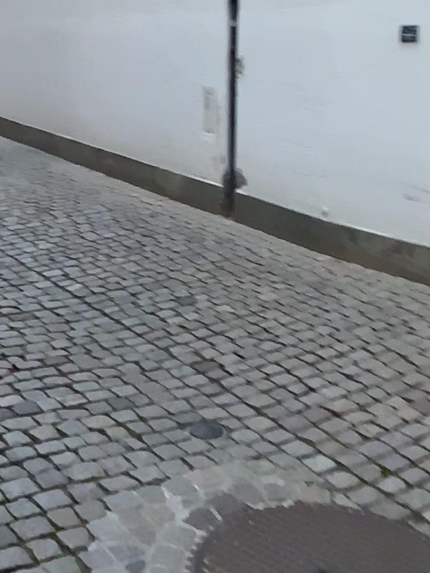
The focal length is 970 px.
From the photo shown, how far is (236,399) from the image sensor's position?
11.7ft

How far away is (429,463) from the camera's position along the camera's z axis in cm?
315

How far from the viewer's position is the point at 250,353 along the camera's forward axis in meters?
3.98

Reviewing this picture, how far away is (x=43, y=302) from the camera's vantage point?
4472mm

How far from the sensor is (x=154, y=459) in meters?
3.10

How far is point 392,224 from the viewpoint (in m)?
4.90

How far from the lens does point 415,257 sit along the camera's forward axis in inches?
190

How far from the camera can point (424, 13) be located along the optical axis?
4532 millimetres
